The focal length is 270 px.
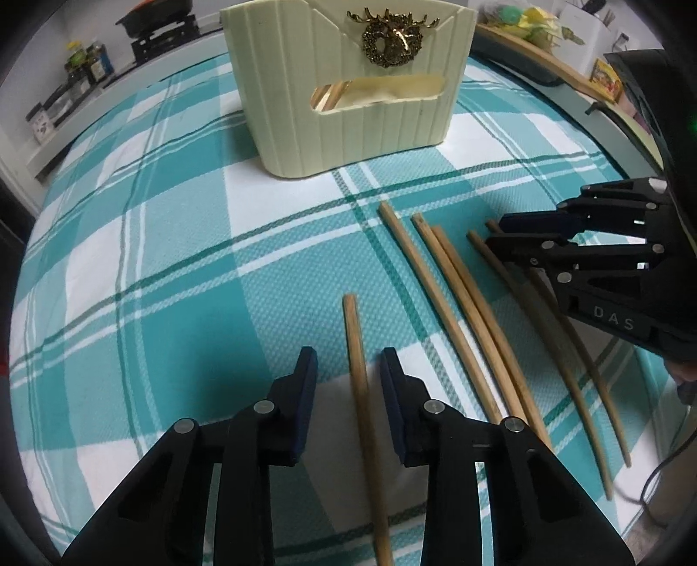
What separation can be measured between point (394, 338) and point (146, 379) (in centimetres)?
14.0

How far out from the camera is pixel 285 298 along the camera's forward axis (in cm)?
13.7

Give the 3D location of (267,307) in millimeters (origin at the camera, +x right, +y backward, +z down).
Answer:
(-41, -135, 10)

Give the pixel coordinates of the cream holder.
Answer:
[349, 87]

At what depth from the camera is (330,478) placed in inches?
3.93

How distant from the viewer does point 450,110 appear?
0.164 m

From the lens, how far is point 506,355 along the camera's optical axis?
0.120 m

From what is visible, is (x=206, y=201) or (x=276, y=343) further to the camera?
(x=206, y=201)

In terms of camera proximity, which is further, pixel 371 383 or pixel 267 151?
pixel 267 151

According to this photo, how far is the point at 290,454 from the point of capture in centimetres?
6.3

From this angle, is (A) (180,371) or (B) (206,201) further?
(B) (206,201)

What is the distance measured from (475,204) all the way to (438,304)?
0.085 m

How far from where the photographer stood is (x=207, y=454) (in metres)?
0.061

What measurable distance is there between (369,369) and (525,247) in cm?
10.6

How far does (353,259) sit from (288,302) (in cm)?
4.2

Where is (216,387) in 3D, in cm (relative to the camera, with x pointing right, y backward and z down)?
(-6.5, -11.7, 5.0)

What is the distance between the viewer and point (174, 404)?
0.111 m

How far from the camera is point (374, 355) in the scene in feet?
0.410

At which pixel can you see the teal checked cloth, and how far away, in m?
(174, 270), 0.144 m
